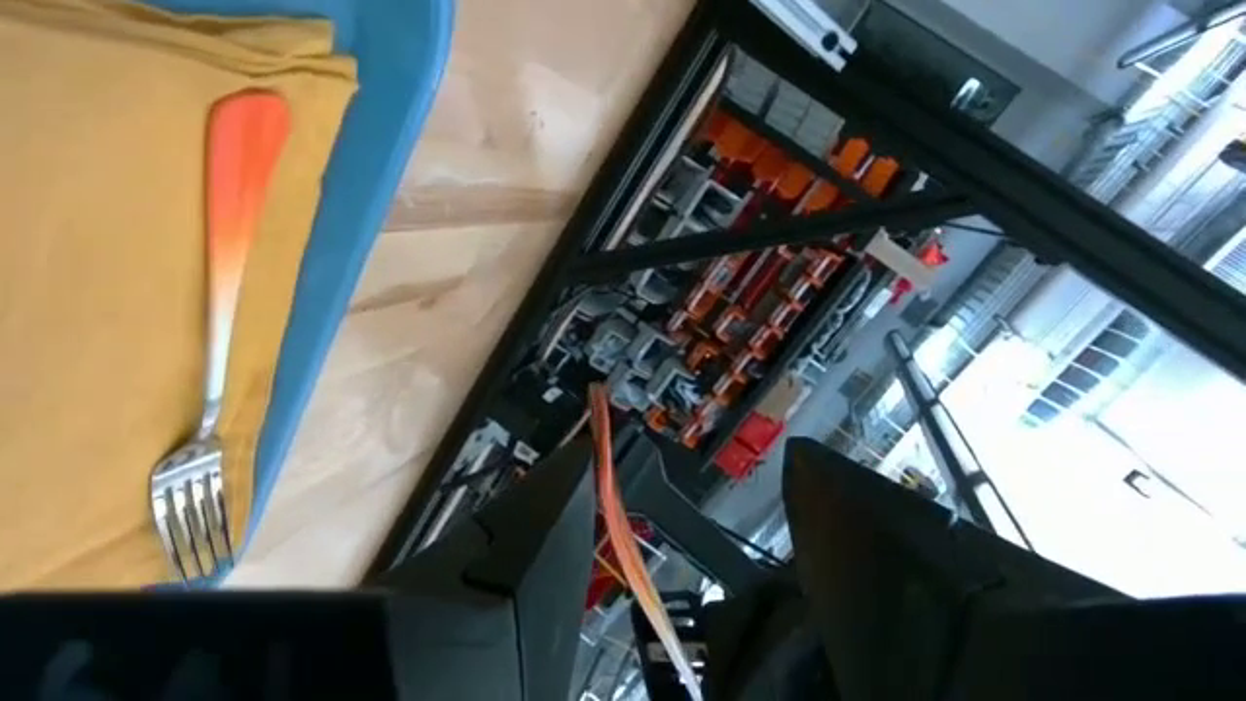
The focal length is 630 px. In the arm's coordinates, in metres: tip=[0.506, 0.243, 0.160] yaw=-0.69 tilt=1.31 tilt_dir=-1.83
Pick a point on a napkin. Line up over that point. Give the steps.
Napkin: pixel (119, 71)
Where the gripper would land: (40, 33)
Offset right in the image ~ 0.003 m
Offset up in the image ~ -0.017 m
Image right, in the arm's axes = (cos(yaw), sin(yaw)) = (cos(-0.69), sin(-0.69)) = (0.771, -0.637)
Image up, in the arm's axes = (-sin(yaw), cos(yaw)) = (0.637, 0.771)
Move = offset right * image right + offset up * image up = 0.003 * (0.771, -0.637) + (-0.017) * (0.637, 0.771) = (-0.009, -0.015) m
Goal = tip + move = (0.506, 0.243) + (-0.009, -0.015) = (0.497, 0.228) m
Length of the move = sqrt((-0.009)**2 + (-0.015)**2) = 0.017 m
Lined up already (within 0.02 m)? 0.017 < 0.02, so yes
